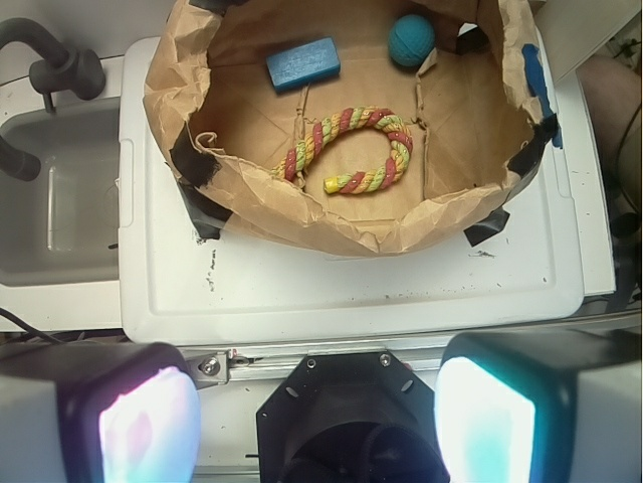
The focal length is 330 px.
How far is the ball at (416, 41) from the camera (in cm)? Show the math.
Real size ≈ 3.8 cm
Edge pixels: (388, 41), (434, 41)
Size in the image = 434 - 388 = 46 px
Depth = focal length × real size / size in the image = 330 × 3.8 / 46 = 27.3 cm
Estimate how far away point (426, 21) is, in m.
0.26
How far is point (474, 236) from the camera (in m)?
0.27
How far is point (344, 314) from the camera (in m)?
0.27
